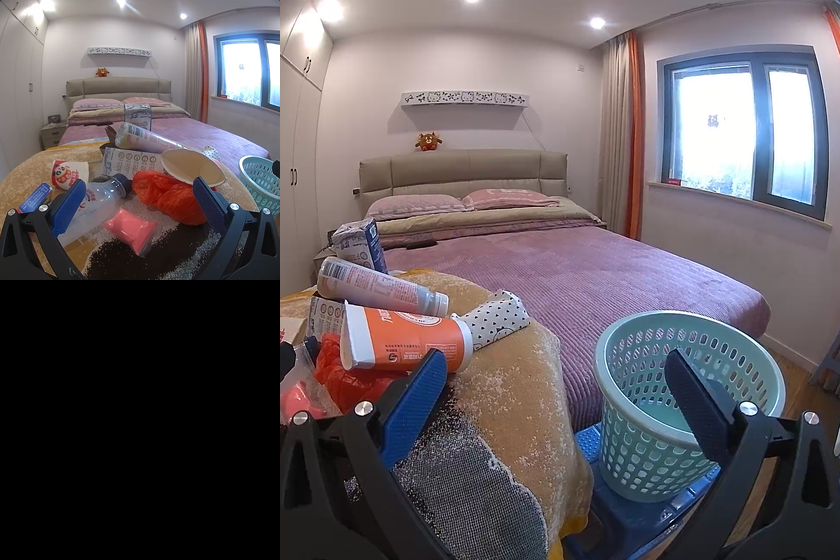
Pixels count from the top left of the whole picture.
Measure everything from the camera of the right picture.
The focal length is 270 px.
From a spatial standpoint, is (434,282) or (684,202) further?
(684,202)

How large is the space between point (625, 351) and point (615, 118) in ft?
8.569

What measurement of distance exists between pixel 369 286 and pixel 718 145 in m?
2.316

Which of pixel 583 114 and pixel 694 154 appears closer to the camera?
pixel 694 154

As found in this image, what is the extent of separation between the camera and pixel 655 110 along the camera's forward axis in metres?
1.972

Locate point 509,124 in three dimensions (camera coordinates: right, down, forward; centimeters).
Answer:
(-48.2, -148.3, 219.3)

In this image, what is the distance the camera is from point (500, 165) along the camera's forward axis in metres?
2.134

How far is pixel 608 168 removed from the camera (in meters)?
2.545

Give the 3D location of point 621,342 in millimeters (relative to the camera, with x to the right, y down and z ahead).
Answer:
(91, 93, 380)

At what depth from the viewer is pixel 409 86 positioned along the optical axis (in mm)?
1579

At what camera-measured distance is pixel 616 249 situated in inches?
57.41

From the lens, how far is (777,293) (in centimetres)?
132.5

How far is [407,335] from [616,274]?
95.4 cm

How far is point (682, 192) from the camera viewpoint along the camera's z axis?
194.4 cm

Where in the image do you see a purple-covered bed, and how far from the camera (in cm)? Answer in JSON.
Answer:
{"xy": [581, 276], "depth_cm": 102.1}

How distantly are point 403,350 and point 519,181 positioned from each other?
7.569ft

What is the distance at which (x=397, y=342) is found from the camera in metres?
0.161

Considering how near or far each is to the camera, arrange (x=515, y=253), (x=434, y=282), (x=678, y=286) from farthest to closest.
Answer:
1. (x=515, y=253)
2. (x=678, y=286)
3. (x=434, y=282)
